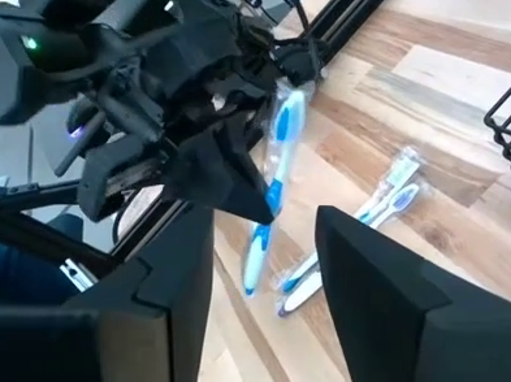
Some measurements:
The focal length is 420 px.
### Looking at the wrist camera feed, what's the up/down separation between the toothbrush seen at (307, 283) and the gripper's pointing line?
[1] down: 8.5 inches
[2] up: 8.5 inches
1

### Which way must you shift to be aligned with the toothbrush seen at (307, 283): left or right?
[1] right
[2] left
1

### What's the remaining forward stroke to the toothbrush seen at (307, 283)?
[1] 5.1 inches
[2] 9.8 inches
2

